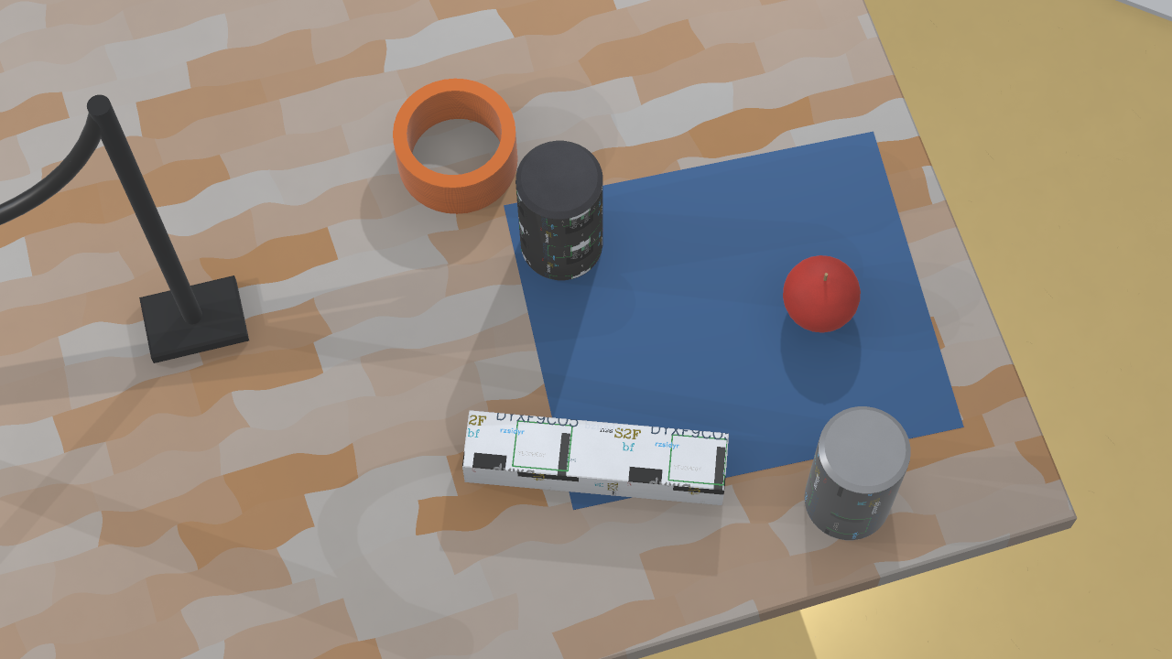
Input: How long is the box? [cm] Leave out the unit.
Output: 20
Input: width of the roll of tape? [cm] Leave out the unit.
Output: 10
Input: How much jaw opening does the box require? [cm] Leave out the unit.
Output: 5
